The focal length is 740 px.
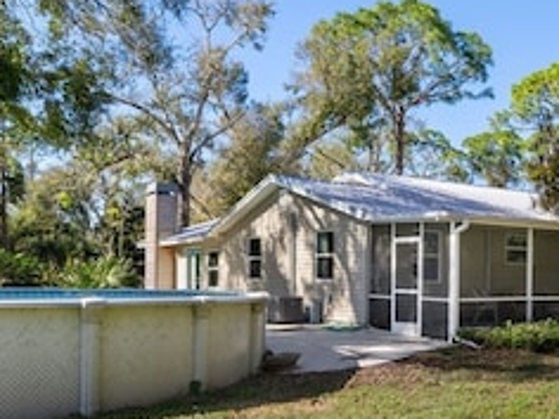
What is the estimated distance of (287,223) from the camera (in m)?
18.5

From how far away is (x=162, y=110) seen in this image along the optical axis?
3273 centimetres

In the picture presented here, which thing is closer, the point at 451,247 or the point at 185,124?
the point at 451,247

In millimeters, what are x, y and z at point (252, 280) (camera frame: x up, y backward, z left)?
(-1914, -19723, 632)

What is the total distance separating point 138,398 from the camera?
806 centimetres

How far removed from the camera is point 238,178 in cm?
3265

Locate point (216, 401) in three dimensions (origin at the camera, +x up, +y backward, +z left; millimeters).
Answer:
(-2154, -8296, 669)

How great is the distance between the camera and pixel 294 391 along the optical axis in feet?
29.1

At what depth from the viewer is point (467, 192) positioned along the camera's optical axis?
19.3 meters

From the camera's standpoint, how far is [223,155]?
108 ft

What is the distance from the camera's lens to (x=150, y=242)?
24.6m

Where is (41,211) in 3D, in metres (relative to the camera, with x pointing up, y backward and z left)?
(-0.27, -35.08, 10.26)

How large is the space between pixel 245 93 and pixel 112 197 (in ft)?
27.5

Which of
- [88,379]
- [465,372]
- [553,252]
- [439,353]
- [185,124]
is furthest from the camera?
[185,124]

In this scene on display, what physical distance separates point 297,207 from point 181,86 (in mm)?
15758

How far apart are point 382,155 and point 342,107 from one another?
4.30 meters

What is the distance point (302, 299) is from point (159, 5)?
6.99 metres

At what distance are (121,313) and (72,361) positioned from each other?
0.69 m

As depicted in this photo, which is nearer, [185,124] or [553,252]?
[553,252]

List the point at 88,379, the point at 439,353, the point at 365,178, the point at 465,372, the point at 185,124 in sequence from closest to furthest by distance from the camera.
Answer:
the point at 88,379 < the point at 465,372 < the point at 439,353 < the point at 365,178 < the point at 185,124

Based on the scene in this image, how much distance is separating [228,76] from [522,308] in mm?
20238

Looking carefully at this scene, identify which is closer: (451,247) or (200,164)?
(451,247)

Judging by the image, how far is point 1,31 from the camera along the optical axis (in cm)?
1685
